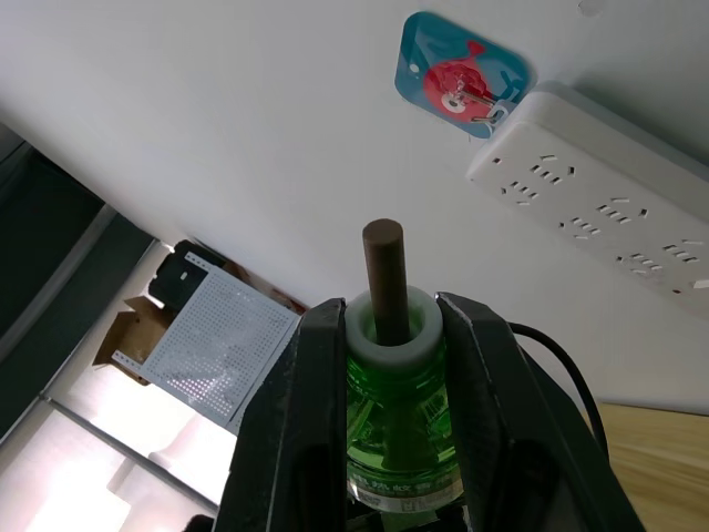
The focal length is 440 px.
[request] Which is nearer to the camera, would you say: the bare brown wick near x=384, y=267 or the point at x=353, y=29?
[reply] the bare brown wick near x=384, y=267
[request] Where along the depth axis is the point at x=628, y=511, counting from the camera (millimeters)? A rough figure will do.
[reply] approx. 54 mm
[request] How far is the point at x=422, y=164 from where the picture was taken (millimeters)? A rough figure will do.
[reply] approx. 320 mm
[request] is the point at x=582, y=436 closer than 95 mm to the camera
[reply] yes
[request] Looking at this photo, what's the depth of the point at x=268, y=85 (millimeters)? A rough figure will do.
[reply] approx. 338 mm
